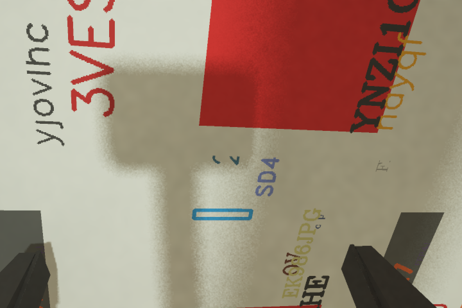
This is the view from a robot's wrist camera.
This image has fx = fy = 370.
is point x=432, y=188 more right than the gripper fingers
Return a boolean.
=> True
Looking at this frame, how far are the fingertips from the sheet of paper at x=194, y=148 in centimeters? Just the number.
=> 4.0
Point x=432, y=188: how far in front of the fingers, along the direction the hand points in centimeters? Just the number.
=> 2.8
